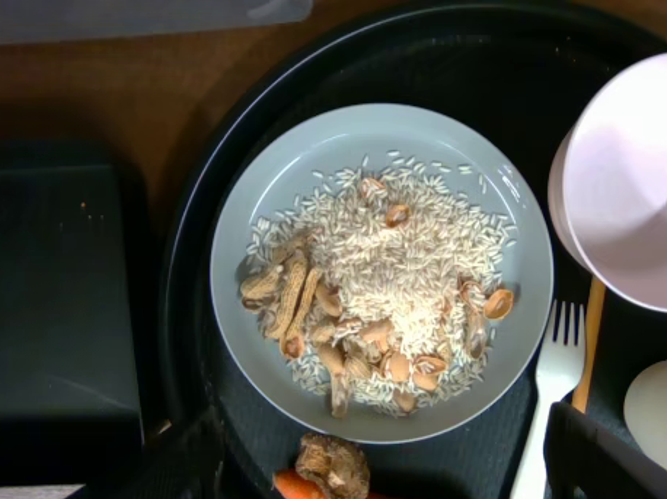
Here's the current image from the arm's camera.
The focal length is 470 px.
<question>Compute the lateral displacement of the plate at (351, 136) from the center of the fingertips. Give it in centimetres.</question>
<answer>1.9 centimetres to the left</answer>
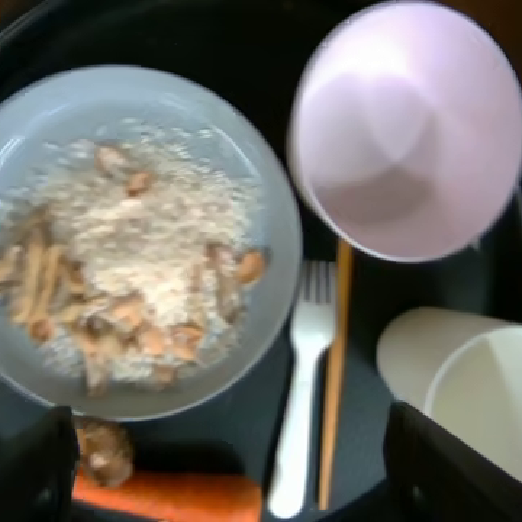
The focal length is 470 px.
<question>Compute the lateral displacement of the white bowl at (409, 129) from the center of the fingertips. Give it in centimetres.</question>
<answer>10.0 centimetres to the right</answer>
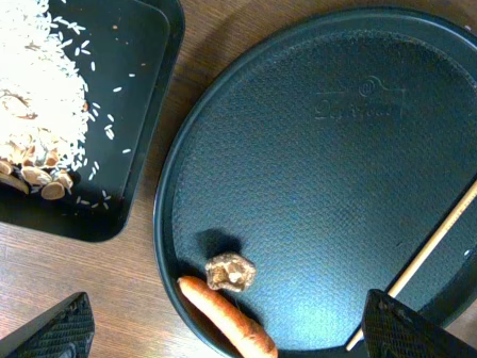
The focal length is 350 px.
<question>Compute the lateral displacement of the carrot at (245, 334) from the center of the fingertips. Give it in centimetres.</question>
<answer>1.4 centimetres to the right</answer>
